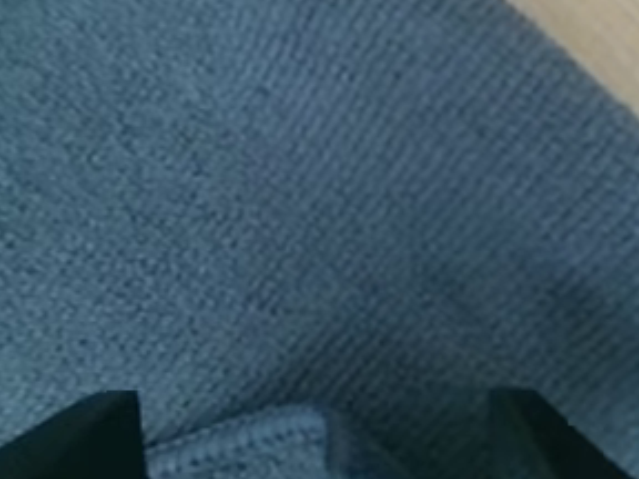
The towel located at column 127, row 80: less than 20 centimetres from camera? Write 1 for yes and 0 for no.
1
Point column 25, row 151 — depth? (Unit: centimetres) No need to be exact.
15 centimetres
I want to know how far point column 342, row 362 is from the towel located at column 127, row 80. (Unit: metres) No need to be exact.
0.06 metres
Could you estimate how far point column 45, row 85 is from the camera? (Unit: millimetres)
144 millimetres
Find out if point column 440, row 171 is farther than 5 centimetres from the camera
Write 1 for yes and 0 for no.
1
